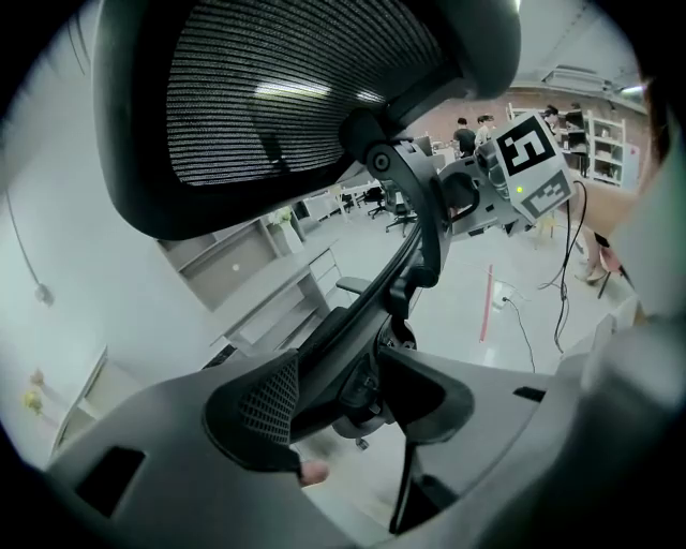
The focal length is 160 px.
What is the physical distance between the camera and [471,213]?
160mm

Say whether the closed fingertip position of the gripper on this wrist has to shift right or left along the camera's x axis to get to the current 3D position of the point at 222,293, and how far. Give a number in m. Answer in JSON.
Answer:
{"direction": "left", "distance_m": 0.844}

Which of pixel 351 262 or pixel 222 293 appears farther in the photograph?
pixel 351 262

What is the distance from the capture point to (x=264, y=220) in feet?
3.349

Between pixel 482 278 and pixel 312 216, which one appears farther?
pixel 312 216

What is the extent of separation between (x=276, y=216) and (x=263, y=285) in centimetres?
46.3

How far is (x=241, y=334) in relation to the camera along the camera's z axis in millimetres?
1037

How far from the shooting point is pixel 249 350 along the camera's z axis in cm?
92.5

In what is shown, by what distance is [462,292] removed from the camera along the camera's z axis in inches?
48.15

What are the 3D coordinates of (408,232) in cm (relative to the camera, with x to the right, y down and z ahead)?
(103.6, -63.5, 237.7)

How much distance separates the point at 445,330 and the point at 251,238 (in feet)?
5.137

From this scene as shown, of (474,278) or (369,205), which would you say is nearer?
(474,278)

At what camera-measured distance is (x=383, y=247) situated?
227.8 centimetres

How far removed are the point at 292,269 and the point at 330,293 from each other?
14.57 inches

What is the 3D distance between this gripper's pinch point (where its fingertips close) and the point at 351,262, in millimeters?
2121

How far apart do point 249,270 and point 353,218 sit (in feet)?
10.567

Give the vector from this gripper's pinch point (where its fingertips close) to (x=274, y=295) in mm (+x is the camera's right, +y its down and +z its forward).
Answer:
(-380, 72, 739)

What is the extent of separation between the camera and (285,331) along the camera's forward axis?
1155 millimetres

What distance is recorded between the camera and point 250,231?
104.7 centimetres

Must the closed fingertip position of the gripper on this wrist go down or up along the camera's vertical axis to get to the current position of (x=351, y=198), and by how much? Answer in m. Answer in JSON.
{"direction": "up", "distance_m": 2.028}

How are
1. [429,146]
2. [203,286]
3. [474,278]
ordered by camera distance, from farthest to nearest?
[429,146] → [474,278] → [203,286]

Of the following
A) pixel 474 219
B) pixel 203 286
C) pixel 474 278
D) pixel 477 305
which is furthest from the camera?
pixel 474 278

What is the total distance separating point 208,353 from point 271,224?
3.600 feet

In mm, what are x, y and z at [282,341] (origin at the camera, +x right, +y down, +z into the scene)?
(-441, 507, 1098)

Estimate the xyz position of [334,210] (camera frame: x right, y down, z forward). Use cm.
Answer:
(-23.6, -196.1, 490.1)

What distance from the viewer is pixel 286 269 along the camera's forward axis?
993mm

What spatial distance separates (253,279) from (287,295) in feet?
1.068
